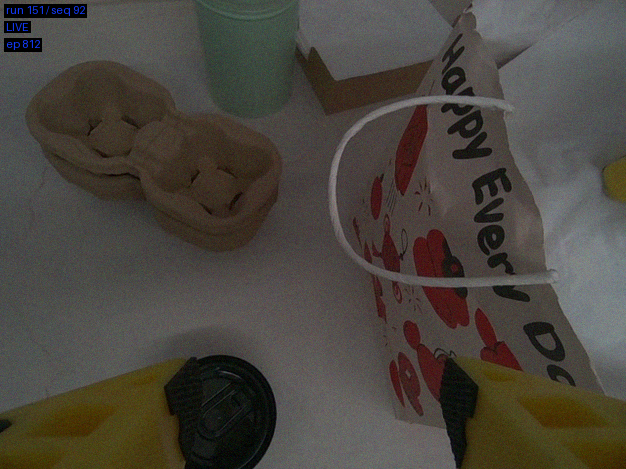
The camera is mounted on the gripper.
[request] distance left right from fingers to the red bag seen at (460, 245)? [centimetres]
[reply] right 6.9 cm
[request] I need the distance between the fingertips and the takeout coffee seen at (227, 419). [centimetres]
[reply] 24.5 cm
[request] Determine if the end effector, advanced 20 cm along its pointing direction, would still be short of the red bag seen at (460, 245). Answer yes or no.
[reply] no
